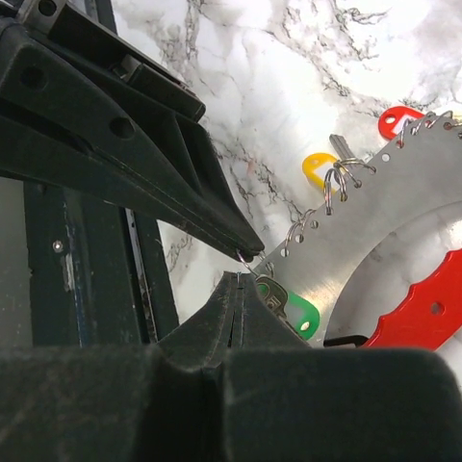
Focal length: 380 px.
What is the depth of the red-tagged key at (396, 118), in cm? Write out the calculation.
True size ≈ 2.3 cm
Edge pixels: (379, 131), (411, 108)
Size in the image = √((411 − 379)² + (131 − 108)²) = 39 px
Distance = focal length × true size ÷ size in the image = 380 × 2.3 ÷ 39 = 22.4 cm
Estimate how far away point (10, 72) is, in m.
0.121
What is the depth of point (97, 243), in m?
0.336
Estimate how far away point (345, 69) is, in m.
0.257
